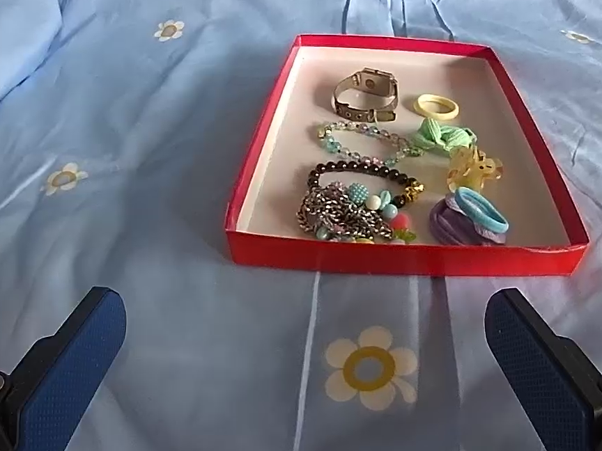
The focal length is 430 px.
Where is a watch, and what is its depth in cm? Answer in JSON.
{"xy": [366, 93], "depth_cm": 39.6}
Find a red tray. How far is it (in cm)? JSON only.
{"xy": [403, 258], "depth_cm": 22.3}
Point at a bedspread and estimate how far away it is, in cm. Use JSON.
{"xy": [116, 60], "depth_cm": 55.1}
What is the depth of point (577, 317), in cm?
19.1
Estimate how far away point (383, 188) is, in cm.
29.0
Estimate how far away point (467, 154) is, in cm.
27.5
